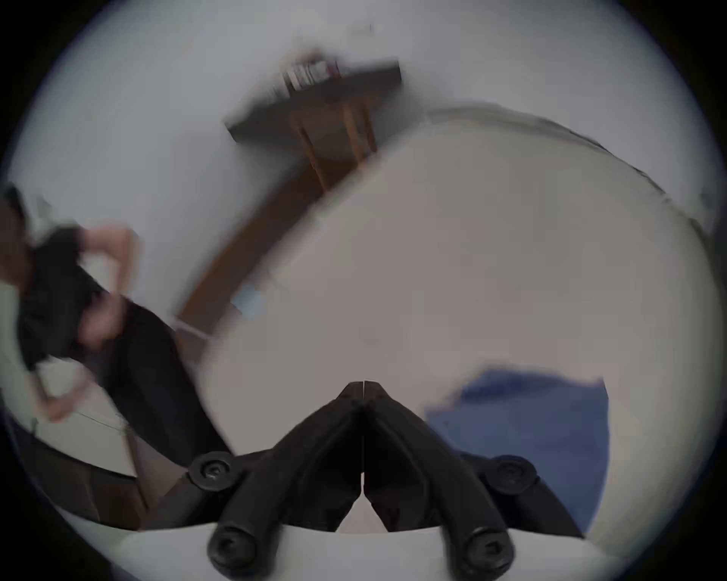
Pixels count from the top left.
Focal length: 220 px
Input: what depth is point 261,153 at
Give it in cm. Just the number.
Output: 120.3
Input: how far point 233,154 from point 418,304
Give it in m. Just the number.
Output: 1.514
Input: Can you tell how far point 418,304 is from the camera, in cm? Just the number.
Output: 35.2
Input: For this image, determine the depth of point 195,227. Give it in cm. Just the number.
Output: 105.7
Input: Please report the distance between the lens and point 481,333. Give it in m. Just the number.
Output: 0.281
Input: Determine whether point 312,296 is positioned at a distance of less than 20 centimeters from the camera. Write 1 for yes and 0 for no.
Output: 0
